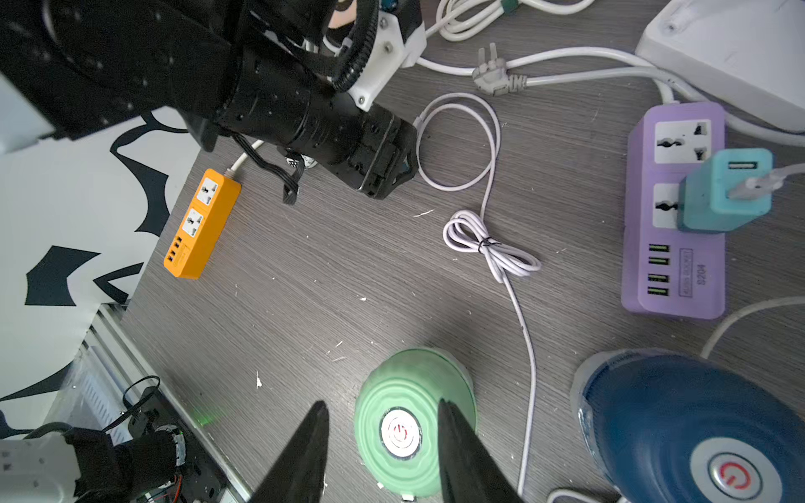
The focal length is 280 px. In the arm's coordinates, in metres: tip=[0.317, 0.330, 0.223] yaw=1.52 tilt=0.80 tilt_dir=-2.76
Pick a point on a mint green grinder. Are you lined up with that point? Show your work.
Mint green grinder: pixel (414, 427)
Where the gripper would land if lowered vertically: (458, 367)
Error right in the image ~ -0.022 m
Error up in the image ~ -0.030 m
Image right, in the arm's axes = (cos(yaw), sin(yaw)) = (cos(1.52), sin(1.52)) = (0.051, 0.999)
Image up, in the arm's axes = (-sin(yaw), cos(yaw)) = (-0.999, 0.051)
Move = error right * image right + error up * image up = -0.022 * (0.051, 0.999) + (-0.030) * (-0.999, 0.051) = (0.029, -0.024) m
Goal = tip + move = (0.317, 0.330) + (0.029, -0.024) = (0.346, 0.306) m
Distance to move = sqrt(0.029**2 + (-0.024)**2) = 0.038 m
Lined up (within 0.02 m)? 0.038 >= 0.02, so no
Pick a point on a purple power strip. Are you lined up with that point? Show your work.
Purple power strip: pixel (675, 278)
Where the gripper would land if lowered vertically: (458, 367)
Error right in the image ~ 0.155 m
Error up in the image ~ 0.063 m
Image right, in the arm's axes = (cos(yaw), sin(yaw)) = (cos(1.52), sin(1.52)) = (0.051, 0.999)
Image up, in the arm's axes = (-sin(yaw), cos(yaw)) = (-0.999, 0.051)
Move = error right * image right + error up * image up = 0.155 * (0.051, 0.999) + 0.063 * (-0.999, 0.051) = (-0.055, 0.158) m
Goal = tip + move = (0.317, 0.330) + (-0.055, 0.158) = (0.262, 0.488) m
Distance to move = sqrt((-0.055)**2 + 0.158**2) = 0.167 m
Lined up (within 0.02 m)? 0.167 >= 0.02, so no
